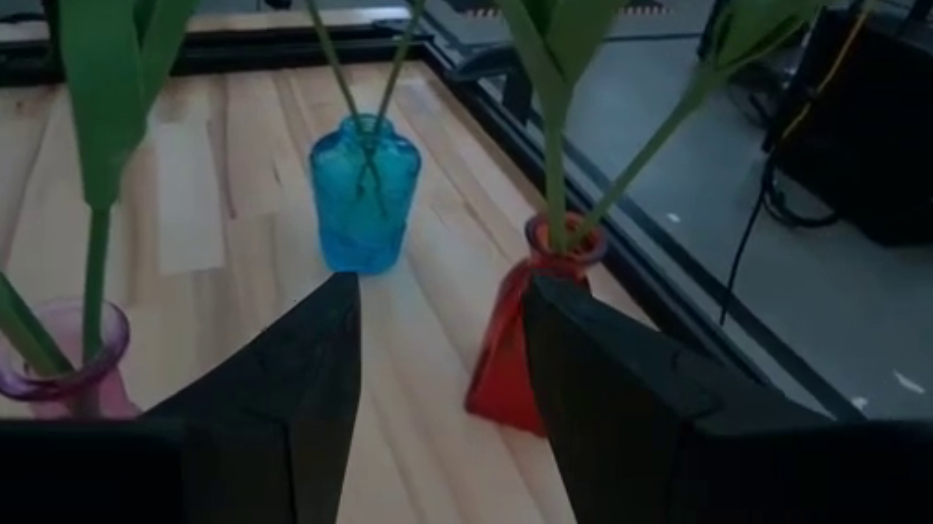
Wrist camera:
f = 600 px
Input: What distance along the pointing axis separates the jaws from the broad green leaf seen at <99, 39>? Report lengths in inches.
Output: 1.3 inches more.
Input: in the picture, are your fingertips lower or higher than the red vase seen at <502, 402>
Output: In the picture, the fingertips appear higher than the red vase seen at <502, 402>.
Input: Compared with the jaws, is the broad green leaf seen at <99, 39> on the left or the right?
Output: Left for the broad green leaf seen at <99, 39>.
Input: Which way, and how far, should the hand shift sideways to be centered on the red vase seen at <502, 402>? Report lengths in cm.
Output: Approximately 4.6 centimetres right.
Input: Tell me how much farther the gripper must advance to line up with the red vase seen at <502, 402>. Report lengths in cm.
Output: About 15.1 centimetres, forward only.
